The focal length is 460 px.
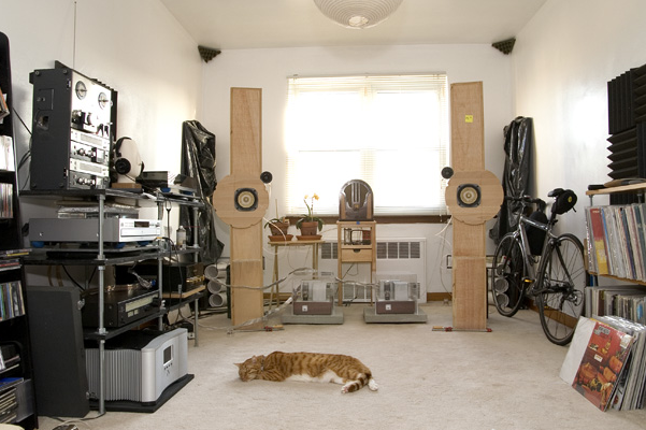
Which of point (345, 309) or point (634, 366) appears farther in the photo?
point (345, 309)

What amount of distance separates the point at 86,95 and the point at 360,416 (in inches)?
84.7

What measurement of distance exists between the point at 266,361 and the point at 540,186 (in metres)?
3.28

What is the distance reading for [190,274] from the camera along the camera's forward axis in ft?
11.0

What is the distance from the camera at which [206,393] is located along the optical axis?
2374 millimetres

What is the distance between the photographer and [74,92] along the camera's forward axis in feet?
7.72

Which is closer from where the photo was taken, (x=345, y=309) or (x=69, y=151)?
(x=69, y=151)

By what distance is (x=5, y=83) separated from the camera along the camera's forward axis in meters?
1.98

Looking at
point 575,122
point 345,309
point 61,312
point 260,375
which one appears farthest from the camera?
point 345,309

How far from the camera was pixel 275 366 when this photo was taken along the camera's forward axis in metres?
2.62

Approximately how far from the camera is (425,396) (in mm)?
2319

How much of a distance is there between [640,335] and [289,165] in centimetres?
389

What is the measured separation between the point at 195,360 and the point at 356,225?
2.22 metres

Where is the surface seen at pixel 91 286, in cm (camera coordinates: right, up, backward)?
(-153, -47, -305)

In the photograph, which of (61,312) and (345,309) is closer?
(61,312)

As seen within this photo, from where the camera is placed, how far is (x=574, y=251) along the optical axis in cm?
342

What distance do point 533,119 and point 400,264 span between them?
2.05 metres

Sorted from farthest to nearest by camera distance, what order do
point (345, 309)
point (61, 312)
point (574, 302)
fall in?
point (345, 309) → point (574, 302) → point (61, 312)

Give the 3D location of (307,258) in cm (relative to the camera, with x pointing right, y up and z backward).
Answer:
(-17, -50, -523)

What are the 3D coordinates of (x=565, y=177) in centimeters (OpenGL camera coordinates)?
(208, 32, -390)

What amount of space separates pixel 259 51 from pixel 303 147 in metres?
1.26

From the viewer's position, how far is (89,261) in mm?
2096

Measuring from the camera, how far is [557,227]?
4002 millimetres
